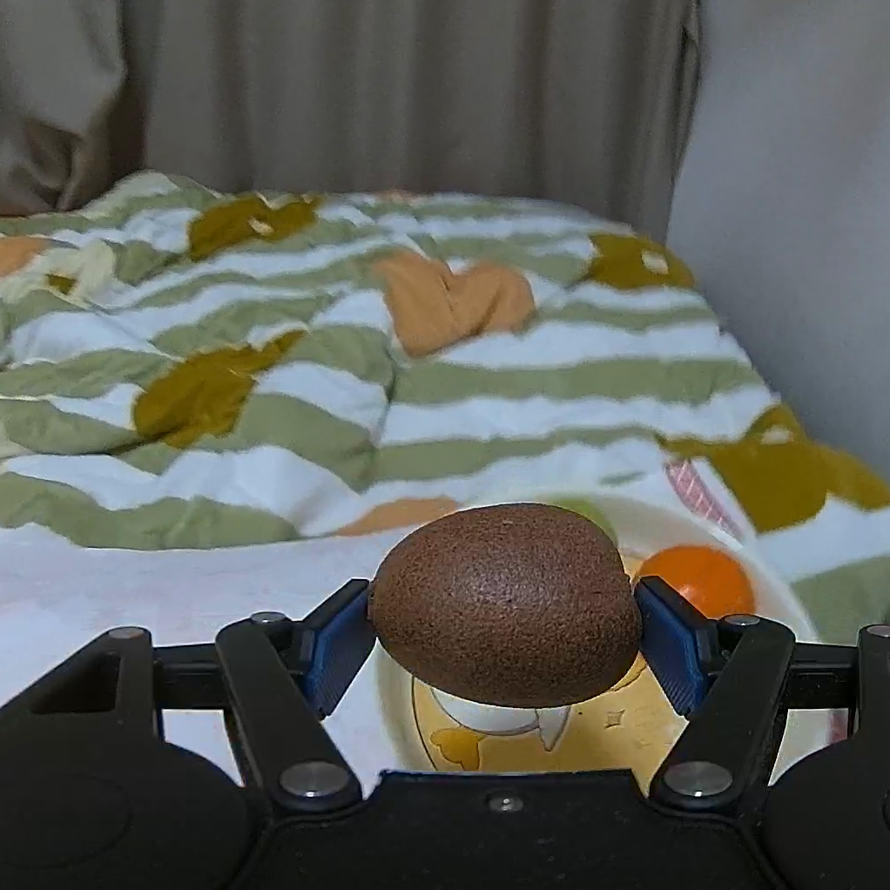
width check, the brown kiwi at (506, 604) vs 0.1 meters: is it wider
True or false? false
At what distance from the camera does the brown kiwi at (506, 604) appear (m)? about 0.128 meters
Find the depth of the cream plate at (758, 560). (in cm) about 30.5 centimeters
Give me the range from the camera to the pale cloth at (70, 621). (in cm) about 25.8 centimeters
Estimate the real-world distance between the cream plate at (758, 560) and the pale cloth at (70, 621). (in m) about 0.343 meters
